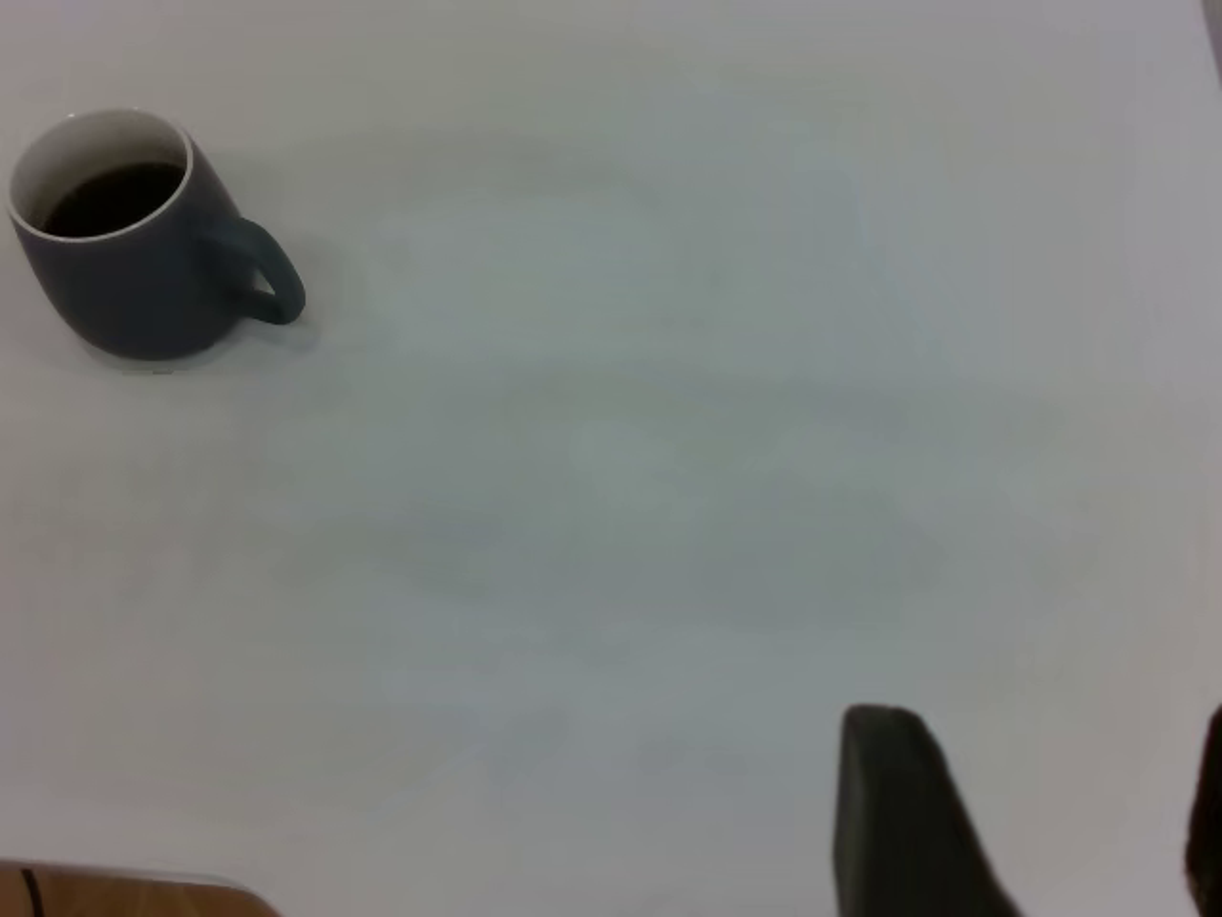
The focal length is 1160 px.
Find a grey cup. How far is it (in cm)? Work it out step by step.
Location: (134, 268)
Opposite edges: (62, 314), (221, 183)
Span in pixels = sqrt((221 - 62)^2 + (314 - 183)^2) = 206 px
Real span: about 9.8 cm
Distance = focal length * real span / span in pixels = 1160 * 9.8 / 206 = 55.2 cm
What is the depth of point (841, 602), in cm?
51.2
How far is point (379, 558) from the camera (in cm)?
52.3
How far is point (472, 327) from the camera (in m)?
0.587
